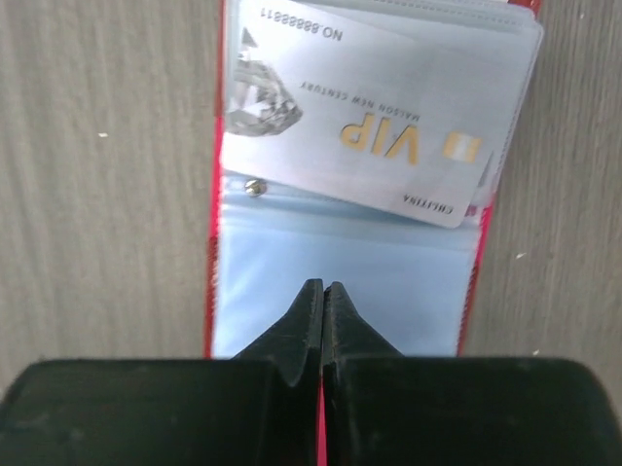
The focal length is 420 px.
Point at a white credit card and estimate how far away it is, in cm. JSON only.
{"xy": [370, 115], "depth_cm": 13.2}
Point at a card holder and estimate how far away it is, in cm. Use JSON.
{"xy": [299, 236], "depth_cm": 15.3}
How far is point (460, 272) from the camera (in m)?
0.159
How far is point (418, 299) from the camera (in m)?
0.161
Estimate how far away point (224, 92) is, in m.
0.132
